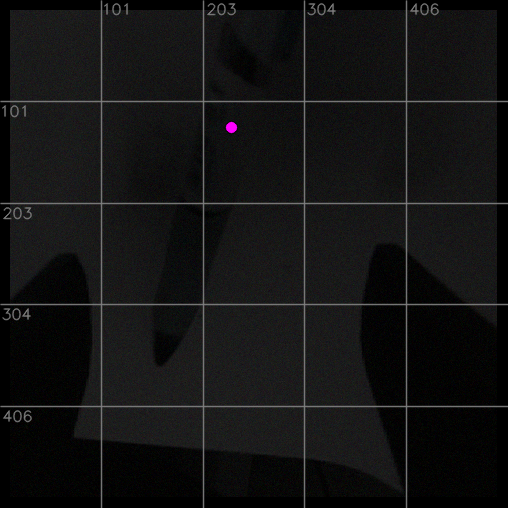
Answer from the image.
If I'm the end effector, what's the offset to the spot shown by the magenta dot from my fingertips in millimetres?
Right: 1 mm, then up: 28 mm, then forward: 19 mm

